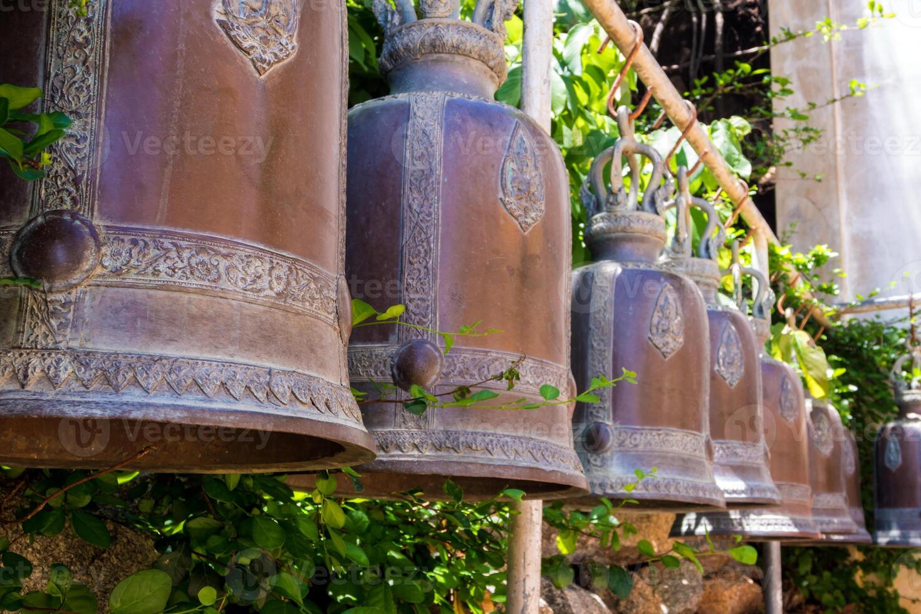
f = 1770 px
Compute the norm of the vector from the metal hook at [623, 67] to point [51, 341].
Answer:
1.70m
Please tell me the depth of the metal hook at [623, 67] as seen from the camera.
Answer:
3.30m
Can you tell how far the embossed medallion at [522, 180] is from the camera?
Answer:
2.45m
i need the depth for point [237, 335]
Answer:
1.92m
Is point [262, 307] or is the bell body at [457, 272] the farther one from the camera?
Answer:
The bell body at [457, 272]
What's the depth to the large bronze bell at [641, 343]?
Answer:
2.99m
